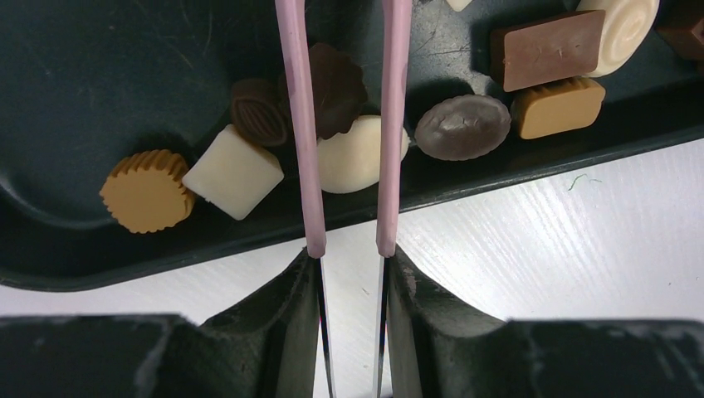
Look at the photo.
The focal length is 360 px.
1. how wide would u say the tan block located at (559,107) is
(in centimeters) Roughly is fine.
Close to 2 cm.
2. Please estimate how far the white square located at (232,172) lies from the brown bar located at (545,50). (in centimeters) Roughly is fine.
approx 12 cm
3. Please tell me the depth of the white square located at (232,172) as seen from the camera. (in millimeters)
128 mm.
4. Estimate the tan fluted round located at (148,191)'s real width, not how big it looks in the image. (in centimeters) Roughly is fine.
Around 3 cm, I'd say.
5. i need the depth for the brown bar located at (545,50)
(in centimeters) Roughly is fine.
Around 12 cm.
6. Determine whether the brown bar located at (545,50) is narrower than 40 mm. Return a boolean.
true
